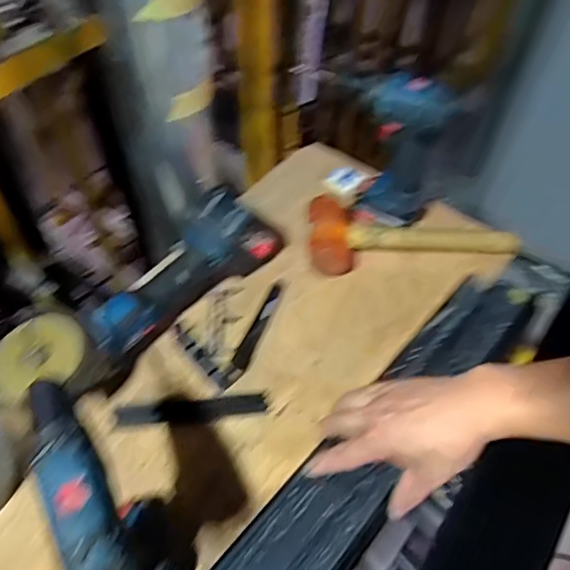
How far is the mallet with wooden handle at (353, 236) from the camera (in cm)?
73.6
